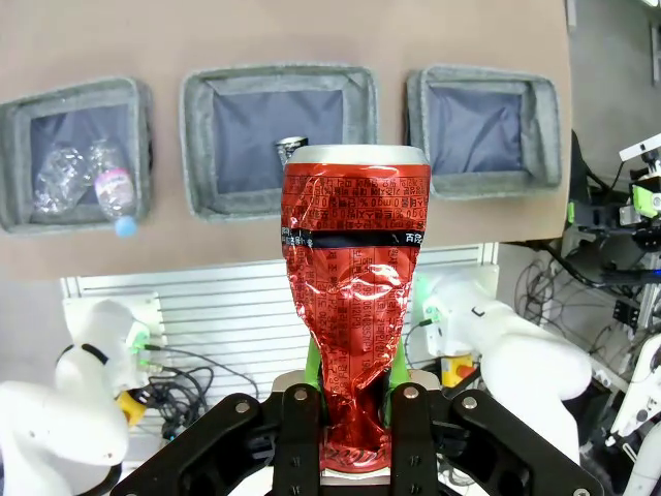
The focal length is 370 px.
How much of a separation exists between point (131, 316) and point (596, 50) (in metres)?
2.479

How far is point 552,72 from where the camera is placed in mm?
639

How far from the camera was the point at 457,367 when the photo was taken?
889 mm

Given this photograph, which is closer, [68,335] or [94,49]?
[94,49]

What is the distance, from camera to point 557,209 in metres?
0.734

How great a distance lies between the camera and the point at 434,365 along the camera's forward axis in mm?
940

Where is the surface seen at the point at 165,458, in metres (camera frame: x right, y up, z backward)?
(-0.044, -0.054, -0.081)

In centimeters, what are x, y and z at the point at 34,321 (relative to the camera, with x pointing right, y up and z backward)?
(-146.5, -33.3, -139.1)

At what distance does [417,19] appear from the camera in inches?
22.17

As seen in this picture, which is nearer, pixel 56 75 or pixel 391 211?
pixel 391 211

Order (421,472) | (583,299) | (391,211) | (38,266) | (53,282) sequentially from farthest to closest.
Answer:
(583,299)
(53,282)
(38,266)
(391,211)
(421,472)

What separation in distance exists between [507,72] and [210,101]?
0.507 metres

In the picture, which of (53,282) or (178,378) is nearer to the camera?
(178,378)

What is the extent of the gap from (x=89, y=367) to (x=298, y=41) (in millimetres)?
651

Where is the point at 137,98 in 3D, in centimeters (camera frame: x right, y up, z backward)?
(-27.6, 21.8, -44.5)

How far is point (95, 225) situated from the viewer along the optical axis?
1.605ft

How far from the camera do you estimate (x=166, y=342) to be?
0.785 meters

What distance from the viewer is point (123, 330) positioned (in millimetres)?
690

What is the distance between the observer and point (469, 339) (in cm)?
73.9

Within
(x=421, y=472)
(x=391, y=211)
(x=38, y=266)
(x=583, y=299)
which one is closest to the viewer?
(x=421, y=472)

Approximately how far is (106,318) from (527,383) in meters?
0.810

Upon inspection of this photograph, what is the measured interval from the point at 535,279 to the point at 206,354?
67.91 inches

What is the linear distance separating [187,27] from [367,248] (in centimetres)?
58.5
